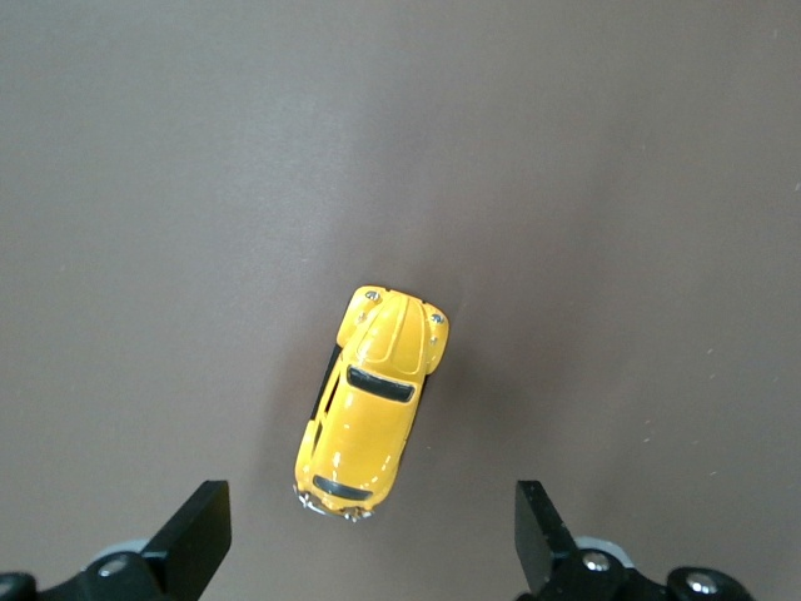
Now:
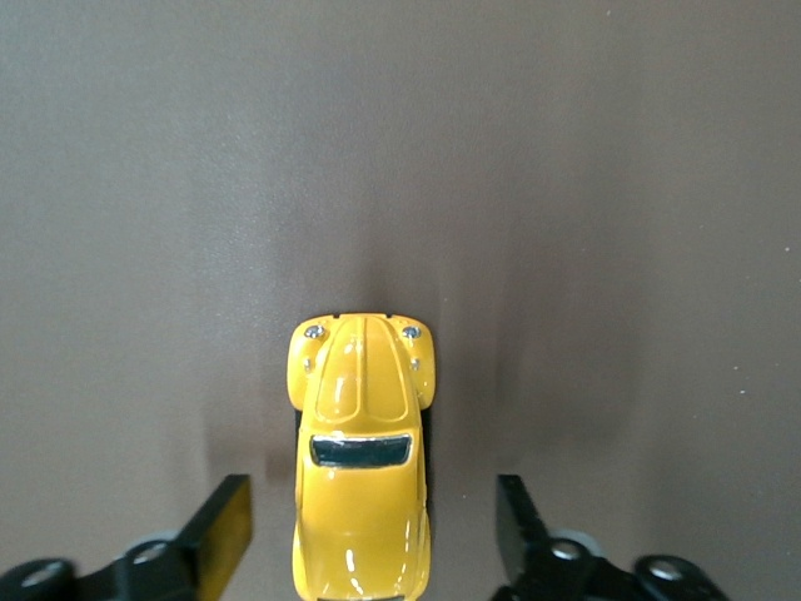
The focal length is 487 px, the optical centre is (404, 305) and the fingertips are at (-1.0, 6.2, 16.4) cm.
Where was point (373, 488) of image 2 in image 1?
[380, 412]
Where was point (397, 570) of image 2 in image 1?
[372, 474]
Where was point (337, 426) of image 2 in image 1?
[368, 364]
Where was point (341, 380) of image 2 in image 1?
[381, 334]
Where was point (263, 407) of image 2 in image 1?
[315, 338]
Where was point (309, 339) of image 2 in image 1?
[367, 299]
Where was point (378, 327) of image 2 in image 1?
[416, 307]
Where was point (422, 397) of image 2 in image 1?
[429, 365]
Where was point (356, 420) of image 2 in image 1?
[382, 364]
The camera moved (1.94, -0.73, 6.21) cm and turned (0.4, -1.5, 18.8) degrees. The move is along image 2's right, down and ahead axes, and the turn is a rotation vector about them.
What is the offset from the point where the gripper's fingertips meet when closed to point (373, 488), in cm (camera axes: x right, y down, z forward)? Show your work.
Same point in image 1: (380, 412)
Lens distortion: small
Corrected for the turn = (380, 412) rotated by (-0.4, 1.5, -18.8) degrees = (429, 415)
Shift in y = 415 - 488 = -73 px
Pixels from centre = 415 - 305 = 110 px
Depth = (focal length * move down - pixels from centre * move ahead) / shift = (487 * (-0.73) - 110 * 6.21) / (-73) = (-355.51 - 683.1) / (-73) = -1038.61 / (-73) = 14.2 cm
Right of the camera = (x - centre x) * depth / focal length = (373 - 404) * 14.2 / 487 = -0.9 cm
Down from the camera = (y - centre y) * depth / focal length = (488 - 305) * 14.2 / 487 = 5.3 cm
From the fingertips = (right, down, depth) - fingertips = (-0.9, 5.3, 14.2) - (-1.0, 6.2, 16.4) = (0.1, -0.9, -2.2) cm
Between the fingers? maybe
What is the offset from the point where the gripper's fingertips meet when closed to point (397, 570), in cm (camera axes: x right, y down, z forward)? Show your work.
Same point in image 1: (372, 474)
Lens distortion: small
Corrected for the turn = (372, 474) rotated by (-0.4, 1.5, -18.8) degrees = (441, 477)
Shift in y = 477 - 570 = -93 px
Pixels from centre = 477 - 305 = 172 px
Depth = (focal length * move down - pixels from centre * move ahead) / shift = (487 * (-0.73) - 172 * 6.21) / (-93) = (-355.51 - 1068.12) / (-93) = -1423.63 / (-93) = 15.3 cm
Right of the camera = (x - centre x) * depth / focal length = (397 - 404) * 15.3 / 487 = -0.2 cm
Down from the camera = (y - centre y) * depth / focal length = (570 - 305) * 15.3 / 487 = 8.3 cm
From the fingertips = (right, down, depth) - fingertips = (-0.2, 8.3, 15.3) - (-1.0, 6.2, 16.4) = (0.8, 2.1, -1.1) cm
Between the fingers? no
